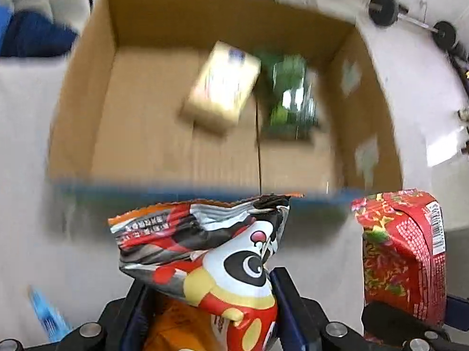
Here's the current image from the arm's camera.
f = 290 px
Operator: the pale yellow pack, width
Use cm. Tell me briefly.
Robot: The real width of the pale yellow pack is roughly 6.4 cm.
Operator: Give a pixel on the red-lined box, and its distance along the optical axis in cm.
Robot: This image doesn't seem to have a red-lined box in it.
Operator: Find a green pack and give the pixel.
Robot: (292, 95)
